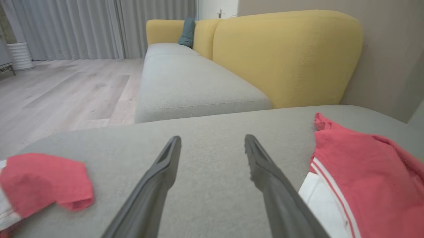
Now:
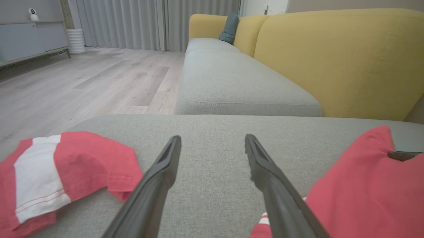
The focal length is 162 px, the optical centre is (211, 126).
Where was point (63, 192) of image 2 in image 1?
[11, 211]
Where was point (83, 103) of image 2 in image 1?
[35, 124]
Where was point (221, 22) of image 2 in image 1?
[179, 27]
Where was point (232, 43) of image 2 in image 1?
[192, 46]
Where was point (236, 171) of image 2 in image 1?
[181, 168]
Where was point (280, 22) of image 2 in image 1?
[230, 25]
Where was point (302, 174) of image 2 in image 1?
[238, 161]
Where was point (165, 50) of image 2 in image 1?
[124, 57]
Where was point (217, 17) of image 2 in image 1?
[174, 22]
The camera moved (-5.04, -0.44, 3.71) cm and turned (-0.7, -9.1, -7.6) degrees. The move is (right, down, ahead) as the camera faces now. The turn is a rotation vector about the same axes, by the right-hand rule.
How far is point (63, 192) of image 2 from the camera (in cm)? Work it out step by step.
Same point in image 1: (11, 211)
Lens distortion: too large to triangulate
Depth ≈ 16.4 cm
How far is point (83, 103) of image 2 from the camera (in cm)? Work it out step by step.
Same point in image 1: (35, 124)
Lens distortion: too large to triangulate
Depth ≈ 116.5 cm
